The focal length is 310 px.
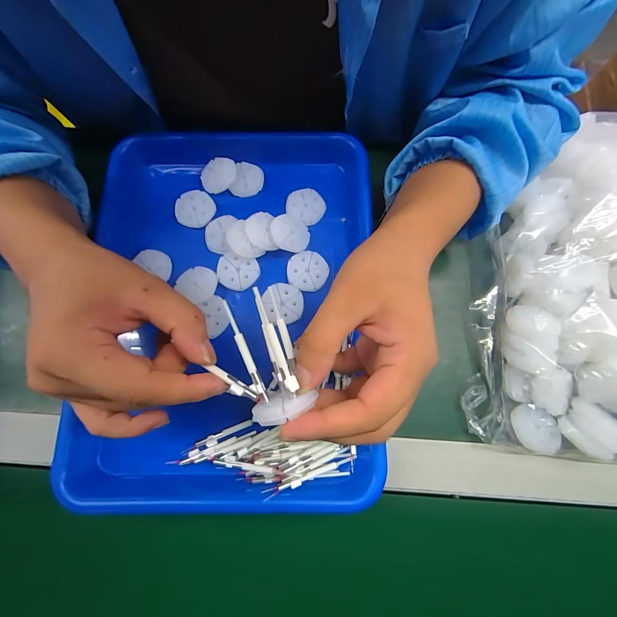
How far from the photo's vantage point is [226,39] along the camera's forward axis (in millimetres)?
273

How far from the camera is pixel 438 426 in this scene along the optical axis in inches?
11.21

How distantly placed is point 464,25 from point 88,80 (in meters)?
0.29

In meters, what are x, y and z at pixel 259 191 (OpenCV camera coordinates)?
(-0.050, -0.119, 0.311)

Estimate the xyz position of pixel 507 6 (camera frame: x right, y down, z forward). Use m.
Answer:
(0.125, -0.190, 0.192)

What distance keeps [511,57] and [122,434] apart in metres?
0.38

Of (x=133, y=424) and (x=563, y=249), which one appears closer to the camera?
(x=133, y=424)

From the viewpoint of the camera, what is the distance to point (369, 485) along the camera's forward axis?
0.23 metres

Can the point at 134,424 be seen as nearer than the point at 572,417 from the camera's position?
Yes

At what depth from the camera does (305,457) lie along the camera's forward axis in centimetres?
23.6

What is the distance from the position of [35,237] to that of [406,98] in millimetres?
307

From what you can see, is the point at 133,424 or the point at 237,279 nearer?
the point at 133,424

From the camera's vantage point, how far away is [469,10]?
19.5 cm

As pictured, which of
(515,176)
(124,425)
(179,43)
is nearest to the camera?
(124,425)

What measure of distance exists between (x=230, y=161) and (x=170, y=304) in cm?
18.7

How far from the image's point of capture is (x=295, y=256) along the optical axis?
288mm

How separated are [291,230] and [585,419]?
0.955 ft

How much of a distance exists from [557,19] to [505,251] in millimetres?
160

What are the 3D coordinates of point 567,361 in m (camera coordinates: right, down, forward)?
(0.215, 0.044, 0.254)

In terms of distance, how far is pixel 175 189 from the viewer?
1.072ft

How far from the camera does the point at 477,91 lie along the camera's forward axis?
9.83 inches

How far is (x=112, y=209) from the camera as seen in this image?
0.29 meters

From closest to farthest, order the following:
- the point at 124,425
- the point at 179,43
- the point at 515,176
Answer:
the point at 124,425 < the point at 515,176 < the point at 179,43
